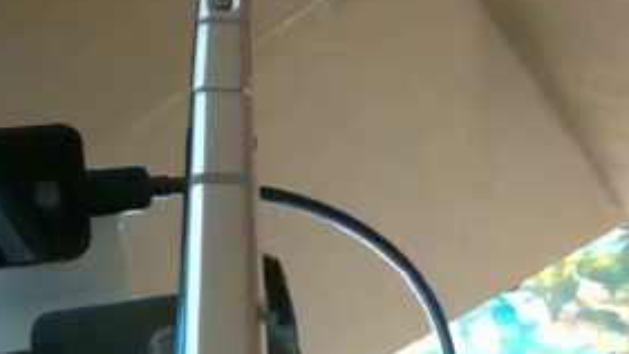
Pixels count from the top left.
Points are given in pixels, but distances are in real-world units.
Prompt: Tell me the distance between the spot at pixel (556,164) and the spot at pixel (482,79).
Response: 5.1 in

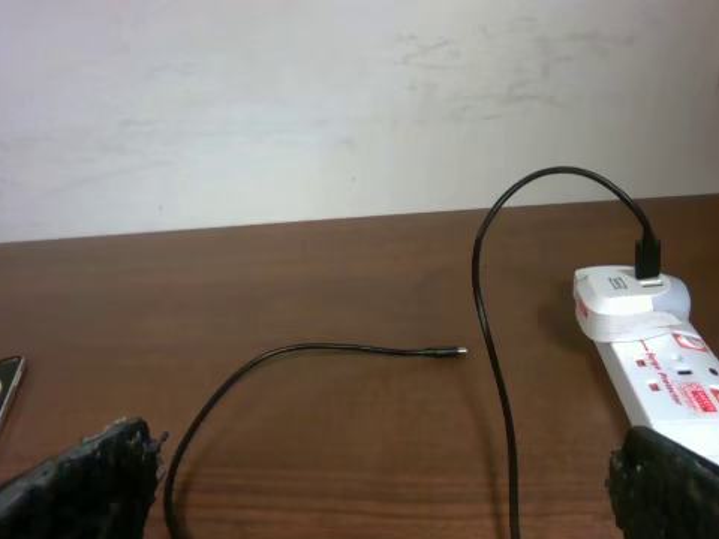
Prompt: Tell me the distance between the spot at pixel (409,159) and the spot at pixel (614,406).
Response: 14.8 in

